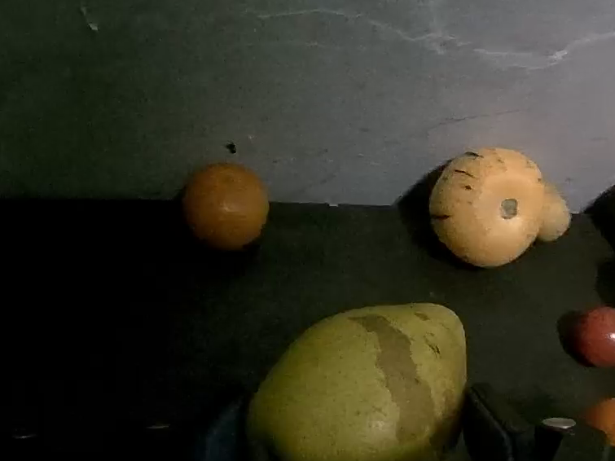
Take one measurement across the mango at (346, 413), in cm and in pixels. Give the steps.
Real span: about 5.0 cm
Opposite edges: (246, 422), (463, 404)
Apparent span = sqrt((463 - 246)^2 + (422 - 404)^2) = 218 px
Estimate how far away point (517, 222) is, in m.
0.22
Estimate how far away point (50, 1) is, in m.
0.15
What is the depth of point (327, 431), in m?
0.12
